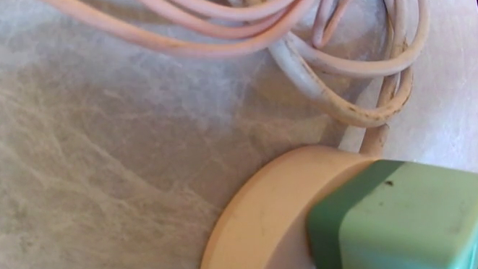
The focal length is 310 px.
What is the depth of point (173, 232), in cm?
8.9
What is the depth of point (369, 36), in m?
0.132
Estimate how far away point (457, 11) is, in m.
0.225
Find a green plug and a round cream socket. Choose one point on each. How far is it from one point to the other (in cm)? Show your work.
Green plug: at (403, 238), depth ≈ 6.1 cm
Round cream socket: at (262, 238), depth ≈ 8.3 cm
Gap across the image ≈ 3.2 cm
Depth gap = 8.3 − 6.1 = 2.2 cm
Distance = √(gap across the image² + depth gap²) = √(3.2² + 2.2²) = 3.9 cm
